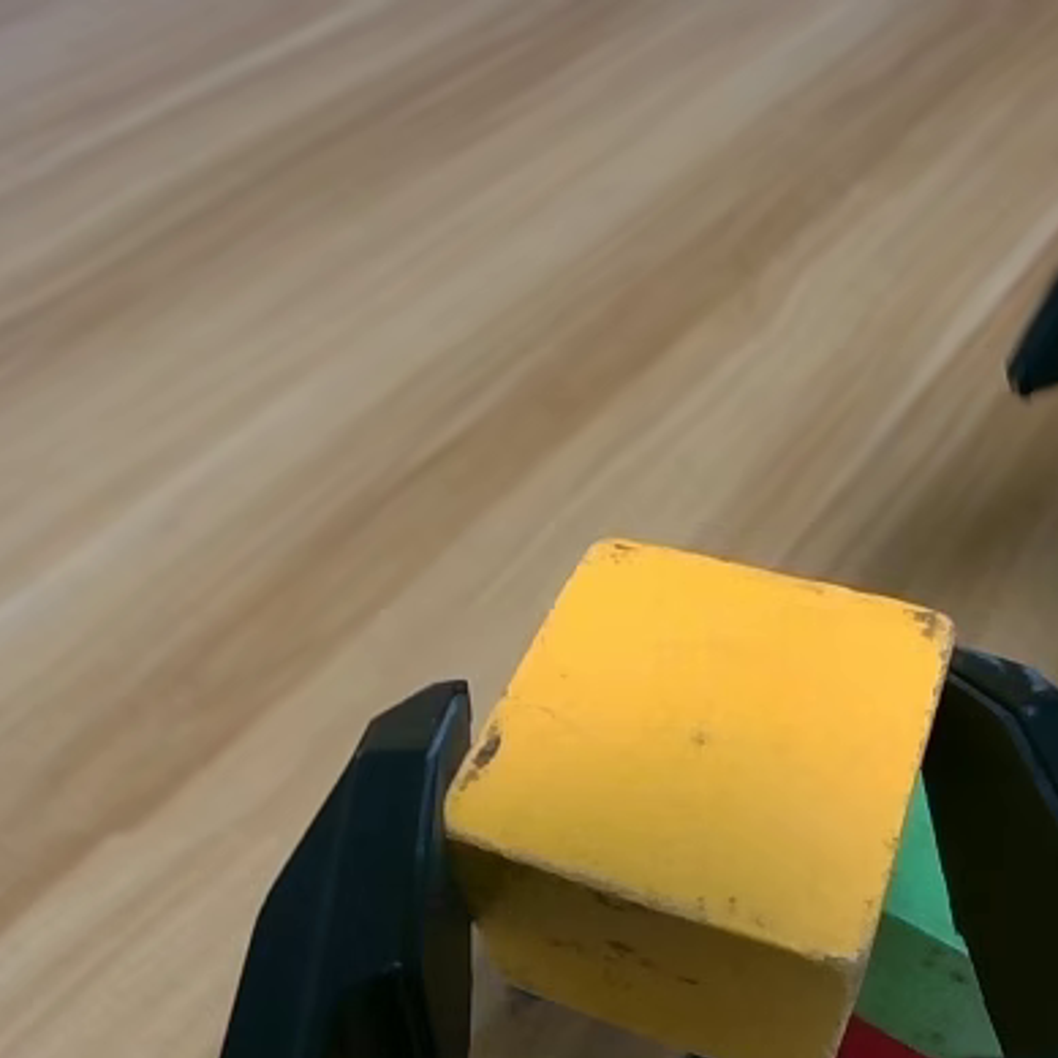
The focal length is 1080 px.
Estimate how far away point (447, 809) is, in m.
0.10
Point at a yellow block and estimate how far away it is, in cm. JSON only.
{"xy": [697, 795], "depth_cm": 9.6}
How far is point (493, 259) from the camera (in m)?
0.40
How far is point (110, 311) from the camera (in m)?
0.39
